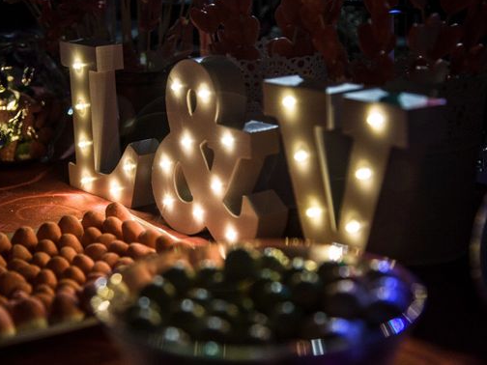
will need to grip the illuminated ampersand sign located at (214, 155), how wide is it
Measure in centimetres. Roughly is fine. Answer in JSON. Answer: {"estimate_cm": 14}
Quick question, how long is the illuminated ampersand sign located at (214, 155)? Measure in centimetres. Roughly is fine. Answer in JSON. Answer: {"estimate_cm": 20}
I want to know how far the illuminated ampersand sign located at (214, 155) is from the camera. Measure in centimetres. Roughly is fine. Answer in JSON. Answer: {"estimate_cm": 146}
